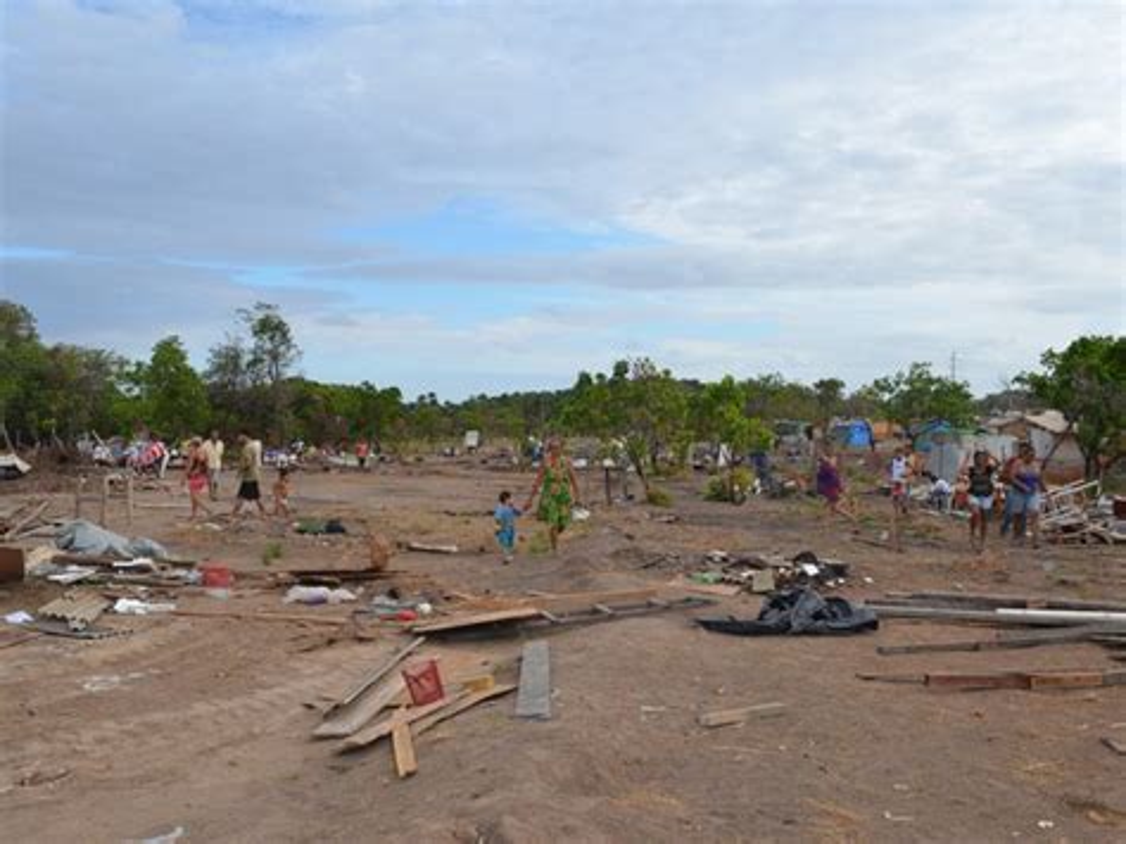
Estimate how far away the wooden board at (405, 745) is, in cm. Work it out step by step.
Edges: (399, 721), (407, 777)
Physical size ≈ 33.8 cm
Size in the image = √((407 − 399)² + (777 − 721)²) = 57 px
Focal length ≈ 1120 px
Distance = focal length × physical size / size in the image = 1120 × 33.8 / 57 = 664.1 cm
